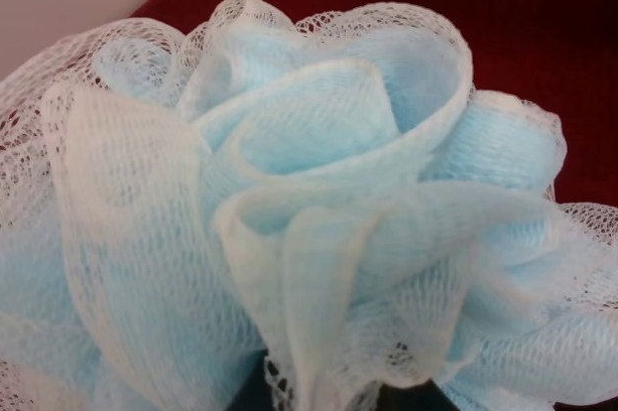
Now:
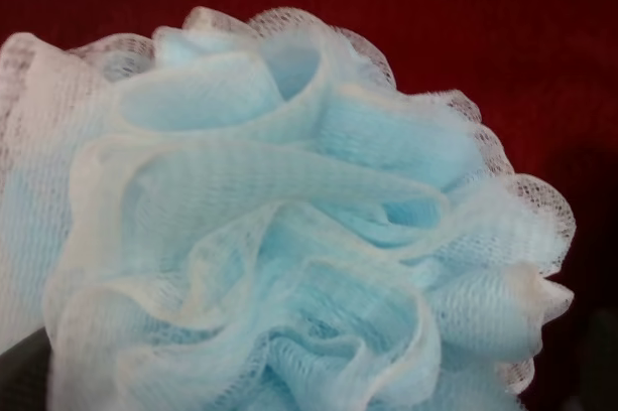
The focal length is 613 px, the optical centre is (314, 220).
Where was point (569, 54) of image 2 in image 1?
[578, 190]
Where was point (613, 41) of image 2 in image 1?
[614, 181]
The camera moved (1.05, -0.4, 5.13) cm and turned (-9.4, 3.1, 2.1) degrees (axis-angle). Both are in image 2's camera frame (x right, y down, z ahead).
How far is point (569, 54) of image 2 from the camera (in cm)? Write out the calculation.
Match in image 1: (578, 190)
Lens distortion: small
With the camera's turn undone = (578, 190) rotated by (9.4, -3.1, -2.1) degrees = (542, 80)
Shift in x = 542 - 569 = -27 px
Pixels from centre = 542 - 314 = 228 px
Depth = (focal length * move right - pixels from centre * move ahead) / shift = (613 * 1.05 - 228 * 5.13) / (-27) = (643.65 - 1169.64) / (-27) = -525.99 / (-27) = 19.5 cm
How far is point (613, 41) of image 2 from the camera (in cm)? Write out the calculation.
Match in image 1: (614, 181)
Lens distortion: small
With the camera's turn undone = (614, 181) rotated by (9.4, -3.1, -2.1) degrees = (577, 70)
Shift in x = 577 - 613 = -36 px
Pixels from centre = 577 - 314 = 263 px
Depth = (focal length * move right - pixels from centre * move ahead) / shift = (613 * 1.05 - 263 * 5.13) / (-36) = (643.65 - 1349.19) / (-36) = -705.54 / (-36) = 19.6 cm
